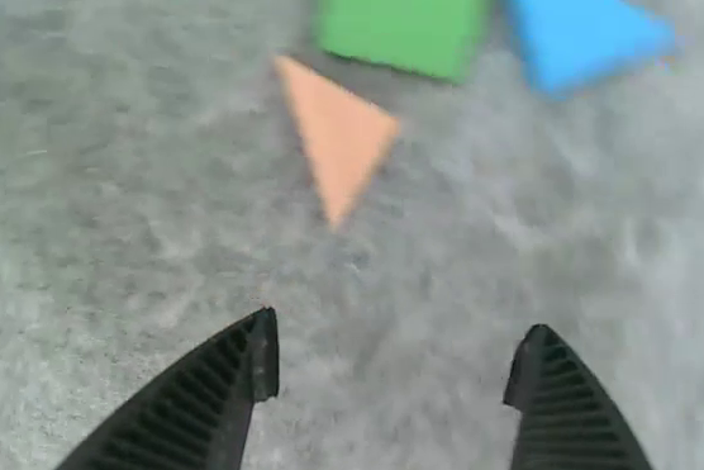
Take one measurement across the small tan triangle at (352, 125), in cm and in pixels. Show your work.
Actual size ≈ 2.4 cm
Edges: (303, 142), (388, 113)
Size in the image = √((388 − 303)² + (142 − 113)²) = 90 px
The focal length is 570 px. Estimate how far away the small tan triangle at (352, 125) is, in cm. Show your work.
Distance = focal length × actual size / size in the image = 570 × 2.4 / 90 = 15.2 cm
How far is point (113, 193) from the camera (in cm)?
16.1
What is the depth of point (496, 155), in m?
0.157
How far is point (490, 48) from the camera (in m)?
0.145
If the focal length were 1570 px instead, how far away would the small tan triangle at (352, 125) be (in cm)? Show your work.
Distance = focal length × actual size / size in the image = 1570 × 2.4 / 90 = 41.9 cm
